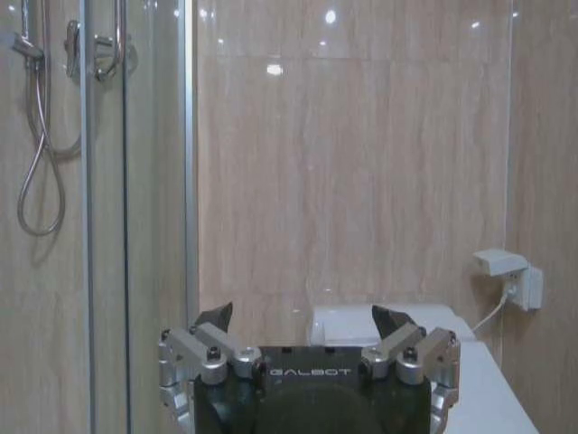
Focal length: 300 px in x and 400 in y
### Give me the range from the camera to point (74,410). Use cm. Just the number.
90.9

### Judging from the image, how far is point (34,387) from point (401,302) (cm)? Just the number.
120.6

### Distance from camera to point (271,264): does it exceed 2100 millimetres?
no

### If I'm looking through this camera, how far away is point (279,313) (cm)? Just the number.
96.1

